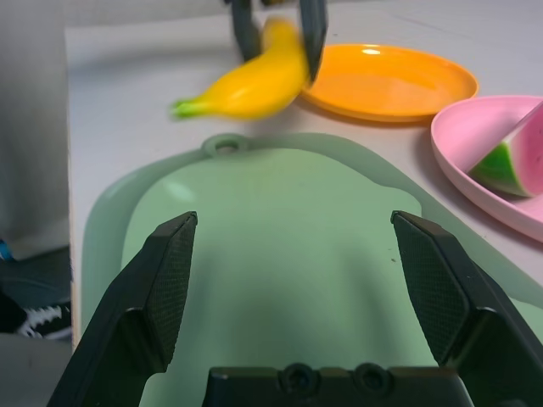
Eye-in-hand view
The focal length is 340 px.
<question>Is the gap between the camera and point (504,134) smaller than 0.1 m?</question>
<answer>no</answer>
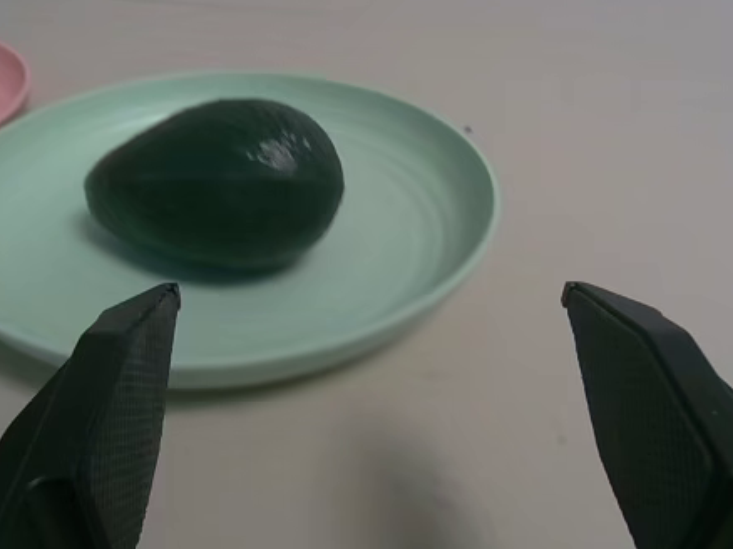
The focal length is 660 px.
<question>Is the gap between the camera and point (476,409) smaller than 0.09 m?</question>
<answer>no</answer>
